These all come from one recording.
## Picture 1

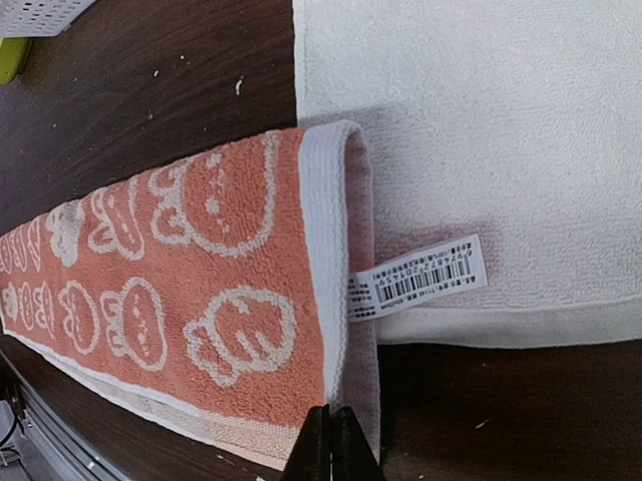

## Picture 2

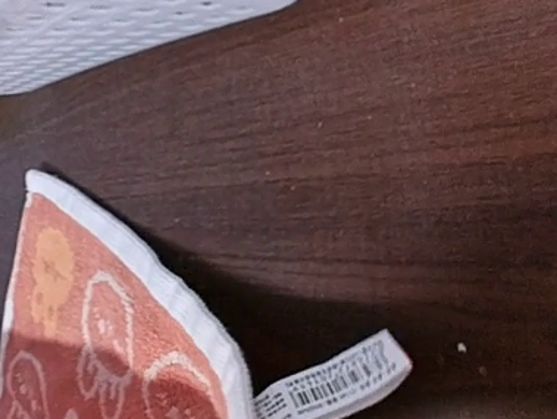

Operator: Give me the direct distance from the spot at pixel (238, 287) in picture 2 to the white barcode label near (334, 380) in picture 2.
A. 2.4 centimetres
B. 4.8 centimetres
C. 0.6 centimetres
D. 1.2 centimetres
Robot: B
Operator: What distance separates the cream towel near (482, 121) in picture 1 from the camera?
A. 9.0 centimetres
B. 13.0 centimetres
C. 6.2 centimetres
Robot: A
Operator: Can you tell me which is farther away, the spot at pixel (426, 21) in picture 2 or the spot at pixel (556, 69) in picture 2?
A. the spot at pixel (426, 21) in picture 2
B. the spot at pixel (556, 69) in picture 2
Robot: A
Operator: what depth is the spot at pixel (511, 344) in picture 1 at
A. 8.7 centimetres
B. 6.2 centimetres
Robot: A
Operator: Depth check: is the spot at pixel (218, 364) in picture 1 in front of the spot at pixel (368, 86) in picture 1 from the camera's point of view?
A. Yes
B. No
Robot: B
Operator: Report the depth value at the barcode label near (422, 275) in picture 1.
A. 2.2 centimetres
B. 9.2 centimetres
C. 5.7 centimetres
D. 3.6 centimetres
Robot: B
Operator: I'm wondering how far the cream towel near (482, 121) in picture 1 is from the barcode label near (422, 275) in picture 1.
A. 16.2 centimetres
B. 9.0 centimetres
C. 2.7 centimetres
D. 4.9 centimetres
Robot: D
